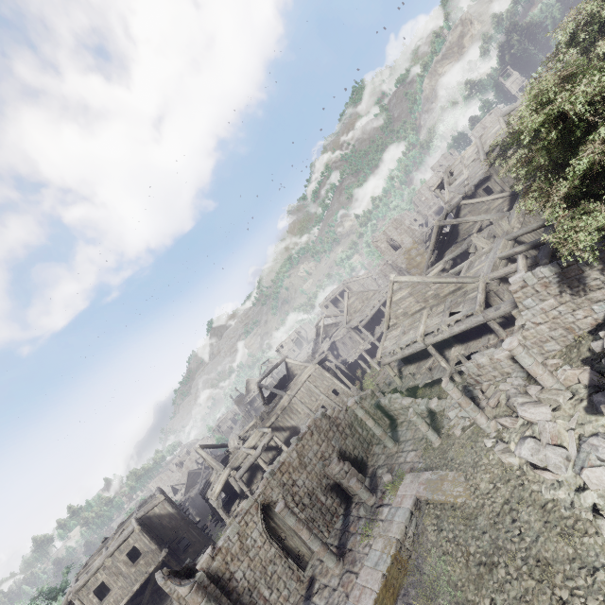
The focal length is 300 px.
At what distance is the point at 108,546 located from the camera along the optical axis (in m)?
22.9

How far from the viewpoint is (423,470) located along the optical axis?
15289mm

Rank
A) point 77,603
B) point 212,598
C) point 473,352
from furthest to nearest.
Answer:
point 77,603 > point 473,352 > point 212,598

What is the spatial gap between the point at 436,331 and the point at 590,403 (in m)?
9.06

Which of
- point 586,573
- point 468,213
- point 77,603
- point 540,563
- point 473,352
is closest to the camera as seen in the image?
point 586,573

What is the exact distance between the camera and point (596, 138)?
8.54 meters

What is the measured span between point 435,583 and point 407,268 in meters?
46.5

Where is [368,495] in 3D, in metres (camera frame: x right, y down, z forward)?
(3.55, 10.44, 16.34)

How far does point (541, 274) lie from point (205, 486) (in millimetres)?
34900

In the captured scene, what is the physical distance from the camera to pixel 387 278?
187 ft

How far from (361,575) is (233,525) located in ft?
21.7

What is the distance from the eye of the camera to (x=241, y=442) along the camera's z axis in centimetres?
3039

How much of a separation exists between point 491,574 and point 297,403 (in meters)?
24.2

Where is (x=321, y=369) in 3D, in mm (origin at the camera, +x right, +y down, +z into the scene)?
(2248, 7732, 35094)

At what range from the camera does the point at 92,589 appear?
20.2 m

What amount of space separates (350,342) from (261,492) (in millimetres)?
26042

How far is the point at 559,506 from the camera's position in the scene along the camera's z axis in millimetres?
8750

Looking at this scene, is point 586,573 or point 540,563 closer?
point 586,573

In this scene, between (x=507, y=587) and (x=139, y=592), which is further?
(x=139, y=592)

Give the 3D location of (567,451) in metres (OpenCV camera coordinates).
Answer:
(7.95, 4.46, 9.07)

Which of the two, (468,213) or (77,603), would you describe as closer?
(77,603)

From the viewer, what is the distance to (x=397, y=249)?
2223 inches

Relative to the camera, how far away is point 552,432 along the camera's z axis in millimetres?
9609
